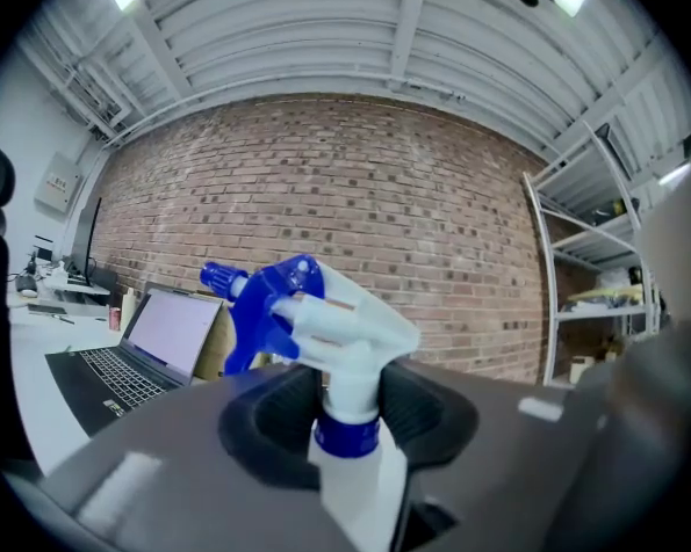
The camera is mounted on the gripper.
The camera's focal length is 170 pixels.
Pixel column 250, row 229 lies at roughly 71.9 centimetres from the camera.
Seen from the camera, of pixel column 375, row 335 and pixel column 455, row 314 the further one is pixel column 455, row 314.
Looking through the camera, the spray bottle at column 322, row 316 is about 8.0 centimetres away.
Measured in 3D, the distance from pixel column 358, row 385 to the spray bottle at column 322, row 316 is 3.8 centimetres.
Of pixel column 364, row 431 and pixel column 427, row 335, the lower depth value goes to pixel column 364, row 431.
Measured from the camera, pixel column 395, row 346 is 8.3 centimetres away.
